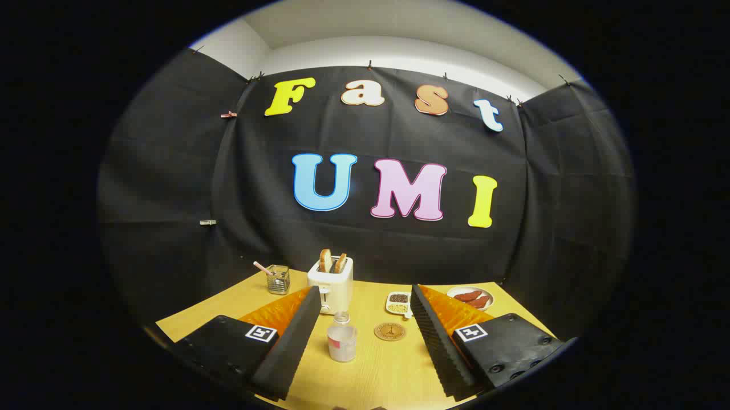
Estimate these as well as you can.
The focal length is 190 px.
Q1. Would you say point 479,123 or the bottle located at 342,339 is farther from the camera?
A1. point 479,123

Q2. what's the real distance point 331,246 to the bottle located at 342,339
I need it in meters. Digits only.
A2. 0.609

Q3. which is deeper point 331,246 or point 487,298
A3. point 331,246

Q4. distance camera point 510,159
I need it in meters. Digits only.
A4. 0.869

